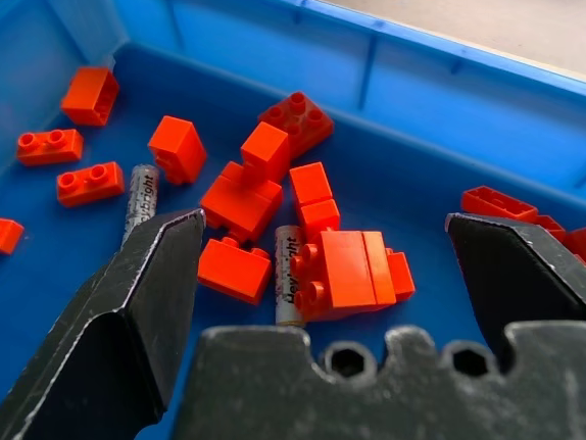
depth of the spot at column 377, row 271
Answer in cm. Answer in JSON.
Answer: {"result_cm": 15.9}
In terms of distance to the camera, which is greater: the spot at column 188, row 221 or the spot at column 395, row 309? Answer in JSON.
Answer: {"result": "spot at column 395, row 309"}
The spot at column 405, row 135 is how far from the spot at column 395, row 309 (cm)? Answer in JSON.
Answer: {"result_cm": 9.5}
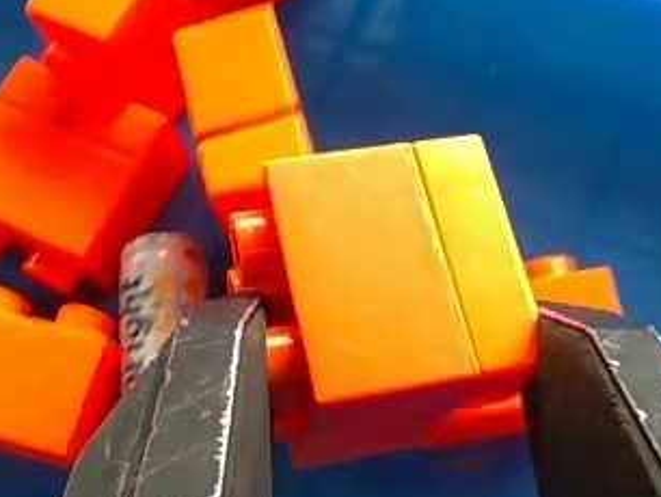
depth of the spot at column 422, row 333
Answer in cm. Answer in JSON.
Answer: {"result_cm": 9.4}
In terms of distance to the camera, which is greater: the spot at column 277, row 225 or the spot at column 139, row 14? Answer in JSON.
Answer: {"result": "spot at column 139, row 14"}
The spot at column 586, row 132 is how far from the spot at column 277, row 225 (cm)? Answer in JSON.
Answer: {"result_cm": 7.4}
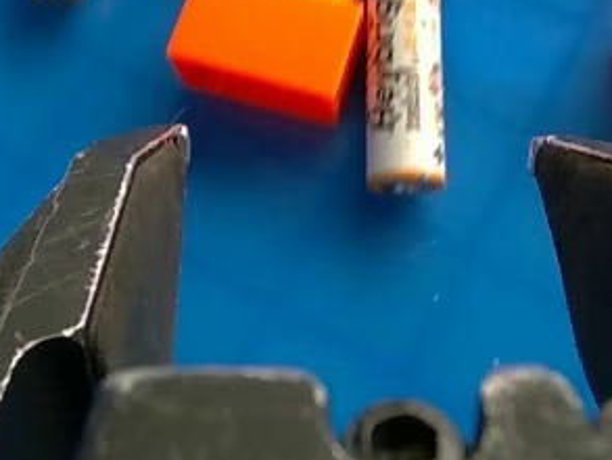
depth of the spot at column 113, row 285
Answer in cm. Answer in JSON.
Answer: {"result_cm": 7.0}
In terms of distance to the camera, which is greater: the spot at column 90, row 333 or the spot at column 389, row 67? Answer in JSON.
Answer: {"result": "spot at column 389, row 67"}
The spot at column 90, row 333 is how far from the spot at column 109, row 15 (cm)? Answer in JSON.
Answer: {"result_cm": 10.8}
